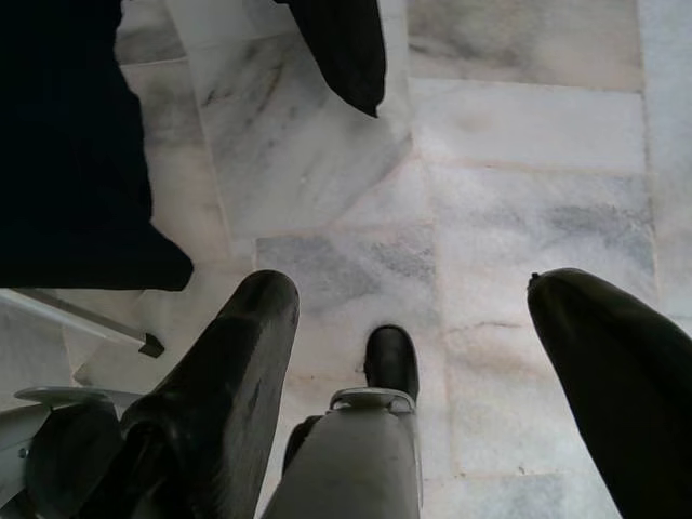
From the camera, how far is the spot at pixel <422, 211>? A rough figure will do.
25 inches
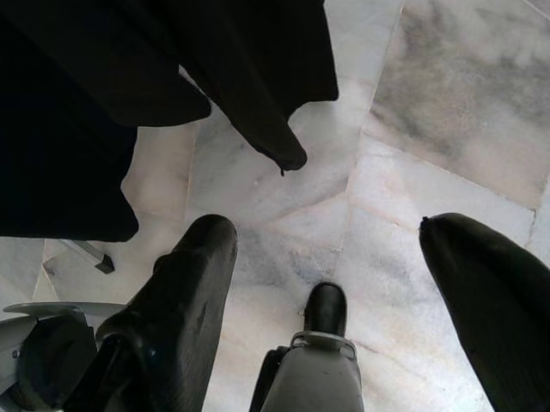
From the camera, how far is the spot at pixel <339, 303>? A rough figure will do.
23 inches
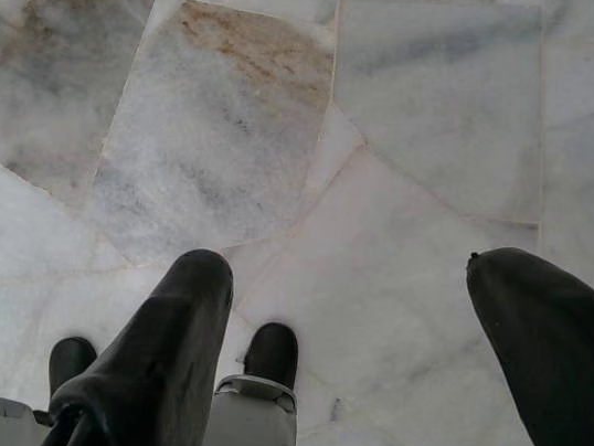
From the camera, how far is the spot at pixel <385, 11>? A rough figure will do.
28 inches
